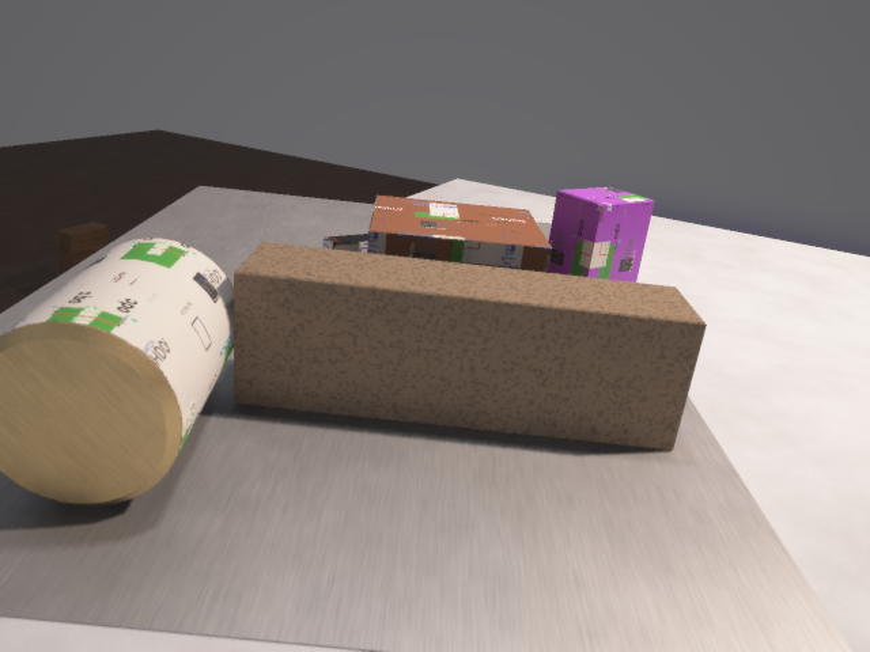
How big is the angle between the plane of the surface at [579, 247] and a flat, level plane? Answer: 90 deg
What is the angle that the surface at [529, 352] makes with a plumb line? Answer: 0 deg
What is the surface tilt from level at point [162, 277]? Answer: 23 deg
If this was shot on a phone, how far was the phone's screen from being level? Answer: 67 deg
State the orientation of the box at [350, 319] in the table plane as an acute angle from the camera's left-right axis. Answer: 2 deg
